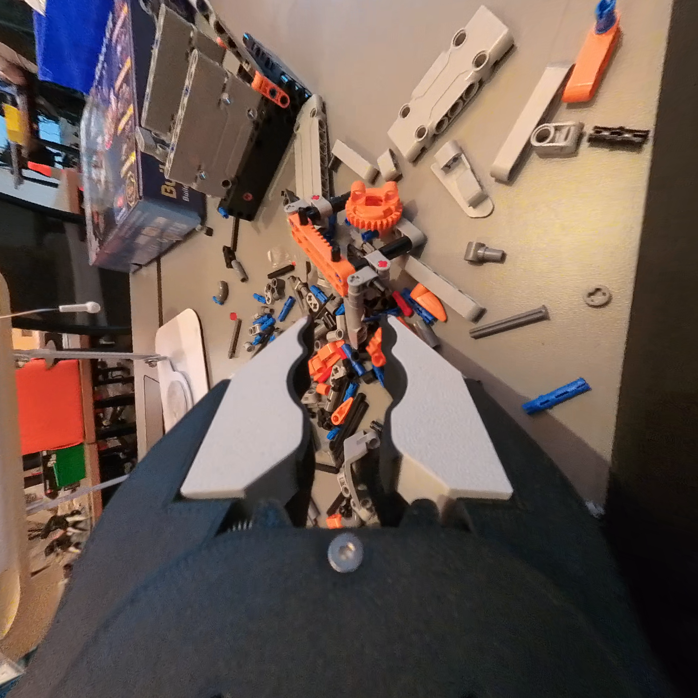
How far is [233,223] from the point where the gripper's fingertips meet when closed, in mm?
190

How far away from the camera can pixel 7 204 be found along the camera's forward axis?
3.072 feet

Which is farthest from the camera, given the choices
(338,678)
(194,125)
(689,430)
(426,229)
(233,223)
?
(233,223)

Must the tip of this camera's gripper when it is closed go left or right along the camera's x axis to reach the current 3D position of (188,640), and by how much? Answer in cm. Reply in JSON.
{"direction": "left", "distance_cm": 2.2}

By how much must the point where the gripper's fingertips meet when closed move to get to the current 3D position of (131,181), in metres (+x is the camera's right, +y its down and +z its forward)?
(-0.210, -0.146, 0.130)

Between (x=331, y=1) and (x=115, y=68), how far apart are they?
260 mm

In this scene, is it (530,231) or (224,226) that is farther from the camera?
(224,226)

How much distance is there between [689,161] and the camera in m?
0.083

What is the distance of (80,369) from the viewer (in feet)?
4.366

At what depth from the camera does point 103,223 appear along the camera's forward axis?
382mm

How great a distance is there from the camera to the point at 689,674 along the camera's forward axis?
85 mm

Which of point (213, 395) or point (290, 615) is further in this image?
point (213, 395)

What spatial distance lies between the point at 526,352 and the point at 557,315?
0.061 feet

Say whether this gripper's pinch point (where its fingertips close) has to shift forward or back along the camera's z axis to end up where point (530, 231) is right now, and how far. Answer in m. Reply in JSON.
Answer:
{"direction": "back", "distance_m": 0.030}

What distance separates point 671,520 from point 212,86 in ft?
0.905

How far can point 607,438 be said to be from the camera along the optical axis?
0.358 feet

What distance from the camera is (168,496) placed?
0.061 meters

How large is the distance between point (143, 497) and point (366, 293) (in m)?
0.117

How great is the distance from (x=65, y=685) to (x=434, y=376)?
0.092 m

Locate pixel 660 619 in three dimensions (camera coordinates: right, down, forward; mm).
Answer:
(95, 83, 90)

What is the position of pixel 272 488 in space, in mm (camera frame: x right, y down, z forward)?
(-17, 32, 67)

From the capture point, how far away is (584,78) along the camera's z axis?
0.333 feet

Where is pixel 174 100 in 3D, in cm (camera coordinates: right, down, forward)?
(-12.6, -18.0, 21.2)

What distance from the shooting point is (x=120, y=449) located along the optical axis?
1820 mm

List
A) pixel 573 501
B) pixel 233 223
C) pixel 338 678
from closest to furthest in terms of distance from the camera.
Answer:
1. pixel 338 678
2. pixel 573 501
3. pixel 233 223

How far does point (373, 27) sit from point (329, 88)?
0.125ft
